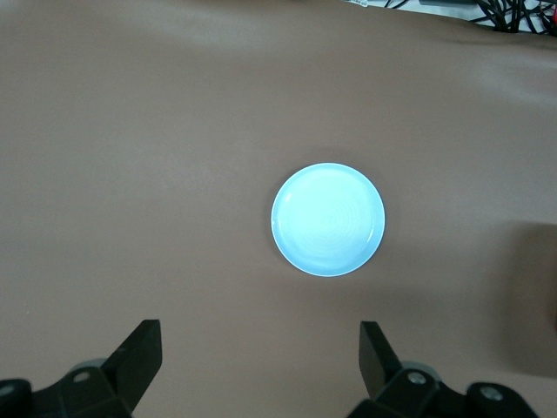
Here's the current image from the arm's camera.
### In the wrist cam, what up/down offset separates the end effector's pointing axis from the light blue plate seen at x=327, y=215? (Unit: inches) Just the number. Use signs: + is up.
0.9

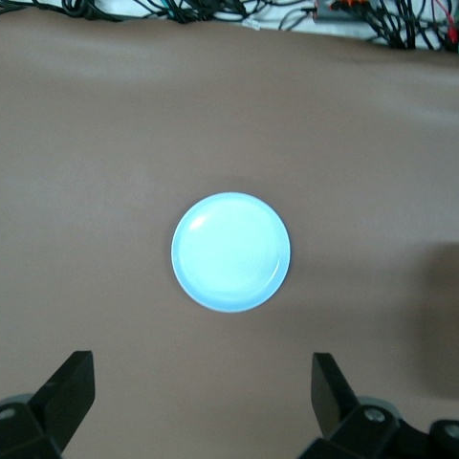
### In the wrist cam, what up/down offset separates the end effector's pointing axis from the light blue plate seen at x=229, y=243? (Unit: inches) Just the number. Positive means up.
0.4

